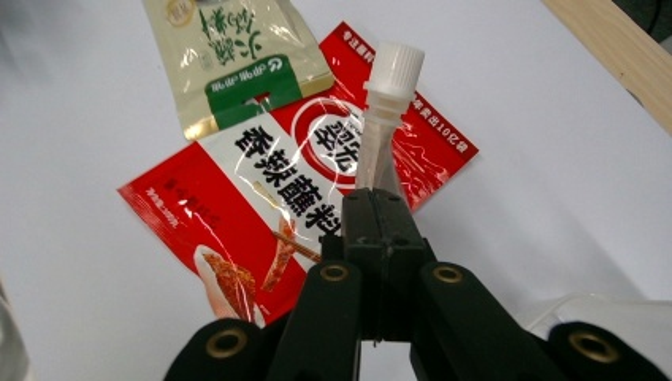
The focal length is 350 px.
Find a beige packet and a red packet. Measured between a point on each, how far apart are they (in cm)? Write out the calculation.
Beige packet: pixel (246, 65), depth ≈ 29.3 cm
Red packet: pixel (257, 181), depth ≈ 25.6 cm
Difference across the image ≈ 10.1 cm
Depth difference = 29.3 - 25.6 = 3.7 cm
Straight-line distance = √(difference across the image² + depth difference²) = √(10.1² + 3.7²) = 10.8 cm
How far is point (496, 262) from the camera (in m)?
0.253
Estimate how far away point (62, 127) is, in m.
0.285
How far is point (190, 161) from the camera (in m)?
0.262
